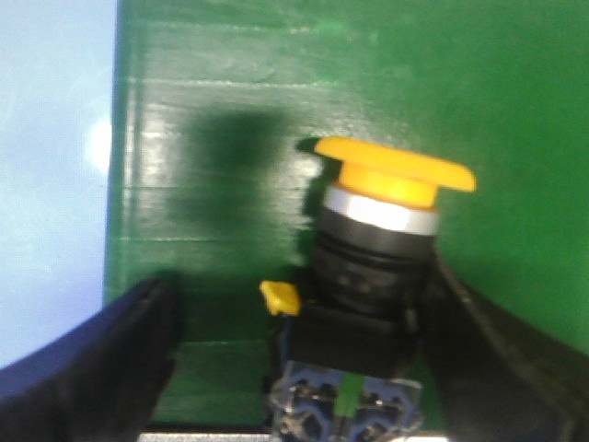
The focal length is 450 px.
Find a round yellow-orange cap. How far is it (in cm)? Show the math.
Pixel: (381, 172)
Edges: (387, 201), (399, 149)
Apparent size = √((399 − 387)² + (201 − 149)²) = 53 px
Physical size ≈ 1.2 cm
Distance = focal length × physical size / apparent size = 450 × 1.2 / 53 = 10.2 cm
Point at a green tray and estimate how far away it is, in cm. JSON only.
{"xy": [230, 85], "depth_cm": 12.5}
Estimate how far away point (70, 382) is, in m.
0.073
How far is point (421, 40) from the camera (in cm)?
12.7
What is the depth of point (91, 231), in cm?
18.0
